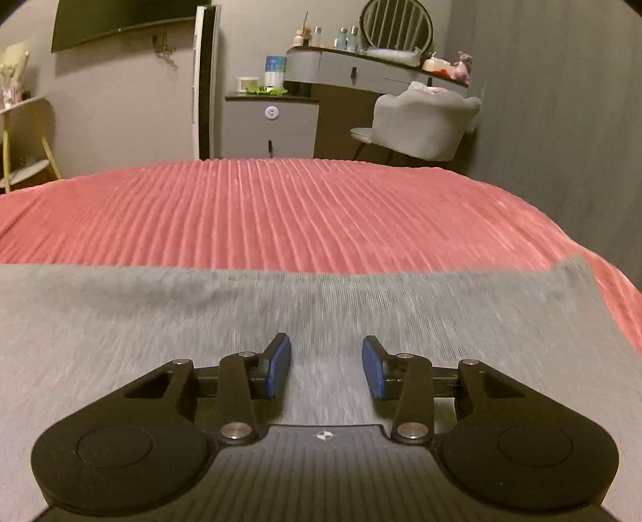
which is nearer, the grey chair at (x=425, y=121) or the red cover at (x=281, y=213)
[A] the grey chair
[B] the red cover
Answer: [B]
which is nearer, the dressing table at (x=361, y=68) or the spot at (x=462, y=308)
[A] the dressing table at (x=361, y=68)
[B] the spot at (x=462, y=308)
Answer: [B]
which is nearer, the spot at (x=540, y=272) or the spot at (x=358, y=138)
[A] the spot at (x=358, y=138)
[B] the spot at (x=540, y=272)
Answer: [B]
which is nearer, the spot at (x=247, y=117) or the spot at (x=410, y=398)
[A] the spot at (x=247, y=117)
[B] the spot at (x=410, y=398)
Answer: [B]
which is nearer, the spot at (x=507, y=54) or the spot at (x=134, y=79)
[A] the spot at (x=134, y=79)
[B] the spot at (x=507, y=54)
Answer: [B]
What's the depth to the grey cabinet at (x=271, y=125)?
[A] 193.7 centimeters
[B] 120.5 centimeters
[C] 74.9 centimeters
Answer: [B]
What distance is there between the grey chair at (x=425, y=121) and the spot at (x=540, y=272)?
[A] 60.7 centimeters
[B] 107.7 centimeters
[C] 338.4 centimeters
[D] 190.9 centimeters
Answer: [B]
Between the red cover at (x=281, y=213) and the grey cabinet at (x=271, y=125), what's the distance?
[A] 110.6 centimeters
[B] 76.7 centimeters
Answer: [A]
